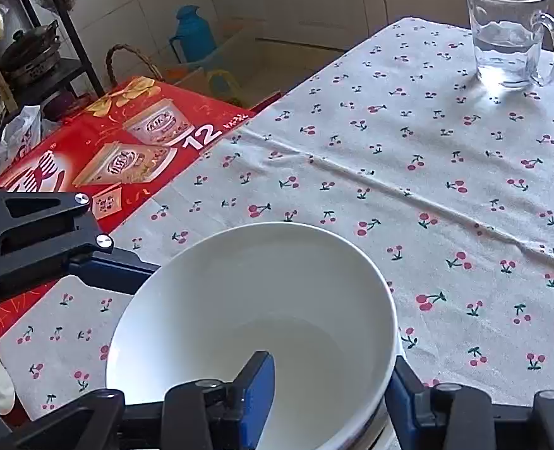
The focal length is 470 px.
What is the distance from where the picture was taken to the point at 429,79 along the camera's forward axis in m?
0.439

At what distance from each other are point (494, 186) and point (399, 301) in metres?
0.123

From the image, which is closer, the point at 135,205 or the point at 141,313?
the point at 141,313

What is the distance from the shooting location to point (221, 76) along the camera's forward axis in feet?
4.734

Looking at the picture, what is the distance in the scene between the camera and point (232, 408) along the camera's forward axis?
0.101m

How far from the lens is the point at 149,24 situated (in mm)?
1672

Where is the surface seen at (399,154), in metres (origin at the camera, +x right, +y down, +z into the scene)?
(0.098, -0.057, 0.368)

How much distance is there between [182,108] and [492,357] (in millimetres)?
473

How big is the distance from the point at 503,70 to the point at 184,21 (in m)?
1.432

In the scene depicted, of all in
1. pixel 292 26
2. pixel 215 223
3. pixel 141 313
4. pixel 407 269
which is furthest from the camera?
pixel 292 26

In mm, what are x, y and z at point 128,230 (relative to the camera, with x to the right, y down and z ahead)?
(-127, 4, 390)

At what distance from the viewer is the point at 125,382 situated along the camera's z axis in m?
0.153

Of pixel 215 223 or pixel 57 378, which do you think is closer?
pixel 57 378

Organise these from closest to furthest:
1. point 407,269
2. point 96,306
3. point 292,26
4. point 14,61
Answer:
point 407,269 < point 96,306 < point 14,61 < point 292,26

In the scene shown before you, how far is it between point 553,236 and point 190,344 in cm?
24.0

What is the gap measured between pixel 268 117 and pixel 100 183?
0.673ft

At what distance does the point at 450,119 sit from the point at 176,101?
0.360 metres

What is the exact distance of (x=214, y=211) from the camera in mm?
377

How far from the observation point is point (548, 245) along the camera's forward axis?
269 millimetres

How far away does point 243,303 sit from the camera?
0.611ft

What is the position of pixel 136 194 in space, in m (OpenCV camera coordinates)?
(-0.144, -0.033, 0.467)

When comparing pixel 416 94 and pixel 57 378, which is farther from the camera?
pixel 416 94

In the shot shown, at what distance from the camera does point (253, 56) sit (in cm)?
176.3
